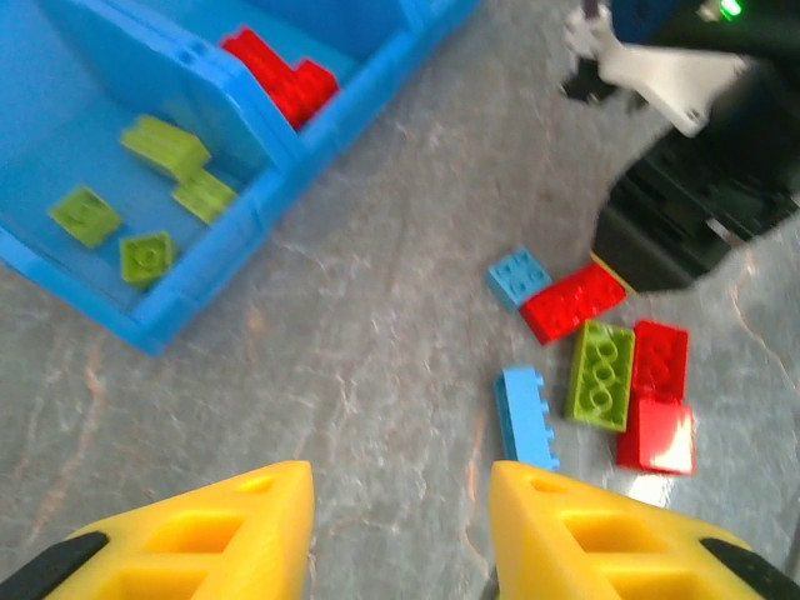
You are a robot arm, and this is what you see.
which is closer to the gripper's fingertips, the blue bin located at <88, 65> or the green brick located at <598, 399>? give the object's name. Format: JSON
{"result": "green brick"}
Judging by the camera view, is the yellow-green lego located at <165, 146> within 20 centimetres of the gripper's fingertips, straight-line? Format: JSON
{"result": false}
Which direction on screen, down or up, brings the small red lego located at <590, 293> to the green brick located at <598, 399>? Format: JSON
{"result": "down"}
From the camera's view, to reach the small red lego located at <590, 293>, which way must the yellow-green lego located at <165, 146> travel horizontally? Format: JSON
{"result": "right"}
